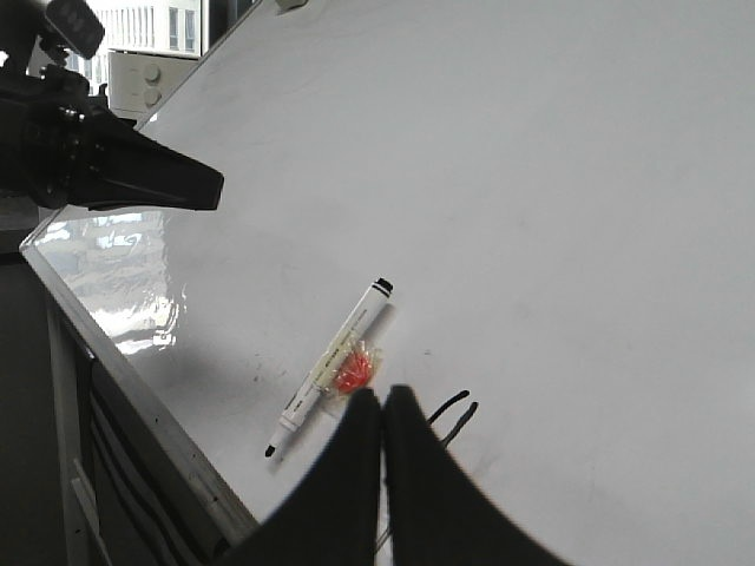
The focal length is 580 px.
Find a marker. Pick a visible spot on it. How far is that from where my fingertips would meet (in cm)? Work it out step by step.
Where the fingertips would meet: at (385, 427), depth: about 11.7 cm
Marker: at (375, 295), depth: about 40.8 cm
Ahead = object depth - fingertip depth = 40.8 - 11.7 = 29.1 cm
Right of the fingertips: about -0.5 cm
Down from the fingertips: about -1.4 cm
Distance = sqrt(ahead^2 + right^2 + down^2) = sqrt(29.1^2 + (-0.5)^2 + (-1.4)^2) = 29.1 cm
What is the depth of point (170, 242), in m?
0.637
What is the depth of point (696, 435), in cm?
26.7
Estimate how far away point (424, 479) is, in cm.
7.7
